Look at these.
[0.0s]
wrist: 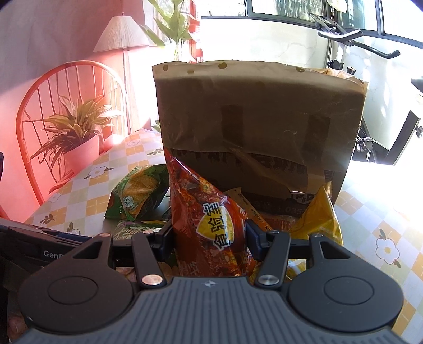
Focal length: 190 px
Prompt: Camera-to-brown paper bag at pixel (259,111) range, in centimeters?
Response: Around 23 centimeters

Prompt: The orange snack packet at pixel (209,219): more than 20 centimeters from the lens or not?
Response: No

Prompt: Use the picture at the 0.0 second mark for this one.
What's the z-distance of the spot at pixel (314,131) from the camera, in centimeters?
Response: Around 21 centimeters

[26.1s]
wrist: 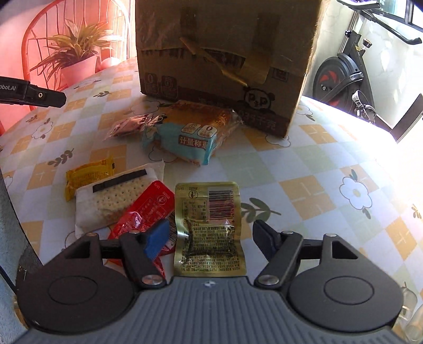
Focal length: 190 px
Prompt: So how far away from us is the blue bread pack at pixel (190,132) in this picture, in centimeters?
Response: Around 20 centimeters

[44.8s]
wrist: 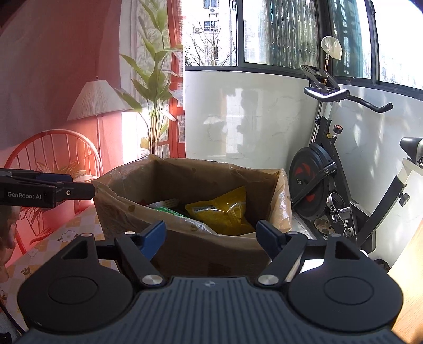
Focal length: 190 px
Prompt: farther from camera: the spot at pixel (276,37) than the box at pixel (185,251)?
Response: Yes

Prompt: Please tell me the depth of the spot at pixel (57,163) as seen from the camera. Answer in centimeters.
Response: Around 49 centimeters

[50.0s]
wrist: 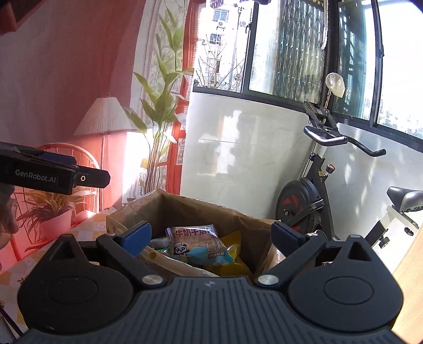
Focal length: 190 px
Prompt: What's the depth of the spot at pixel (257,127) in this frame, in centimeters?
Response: Around 133 centimeters

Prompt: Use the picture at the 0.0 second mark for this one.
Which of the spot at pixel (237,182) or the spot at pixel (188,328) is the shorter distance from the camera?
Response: The spot at pixel (188,328)

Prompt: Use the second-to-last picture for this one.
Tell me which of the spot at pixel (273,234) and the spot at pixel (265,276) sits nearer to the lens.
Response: The spot at pixel (265,276)

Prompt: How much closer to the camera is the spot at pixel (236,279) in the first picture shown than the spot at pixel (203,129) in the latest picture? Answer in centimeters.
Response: 123 centimeters

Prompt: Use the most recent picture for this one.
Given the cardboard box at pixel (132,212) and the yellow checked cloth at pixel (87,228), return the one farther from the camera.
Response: The yellow checked cloth

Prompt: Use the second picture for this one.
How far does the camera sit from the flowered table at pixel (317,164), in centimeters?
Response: Around 24 centimeters

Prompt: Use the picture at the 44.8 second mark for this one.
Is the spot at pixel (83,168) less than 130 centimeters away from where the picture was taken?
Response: Yes

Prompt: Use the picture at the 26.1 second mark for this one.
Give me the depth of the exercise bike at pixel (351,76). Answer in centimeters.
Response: Around 75 centimeters

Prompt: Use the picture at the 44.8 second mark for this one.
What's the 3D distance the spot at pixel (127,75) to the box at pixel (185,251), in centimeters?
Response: Around 68 centimeters

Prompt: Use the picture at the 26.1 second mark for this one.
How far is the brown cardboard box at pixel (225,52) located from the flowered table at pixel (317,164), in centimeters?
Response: Around 19 centimeters

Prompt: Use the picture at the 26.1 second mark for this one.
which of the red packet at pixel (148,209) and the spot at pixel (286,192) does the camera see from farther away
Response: The spot at pixel (286,192)

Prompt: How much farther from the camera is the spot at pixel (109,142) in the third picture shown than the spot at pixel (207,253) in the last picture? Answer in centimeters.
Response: 33 centimeters

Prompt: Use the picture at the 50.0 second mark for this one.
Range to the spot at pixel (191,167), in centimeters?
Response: Around 137 centimeters

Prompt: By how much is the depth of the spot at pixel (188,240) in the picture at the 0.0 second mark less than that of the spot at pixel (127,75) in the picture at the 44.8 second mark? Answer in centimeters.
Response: 52 centimeters

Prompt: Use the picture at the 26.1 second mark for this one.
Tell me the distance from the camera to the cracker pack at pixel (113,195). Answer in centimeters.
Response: Around 17 centimeters

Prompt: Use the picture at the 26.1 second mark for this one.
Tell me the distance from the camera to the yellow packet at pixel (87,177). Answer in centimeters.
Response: Around 19 centimeters

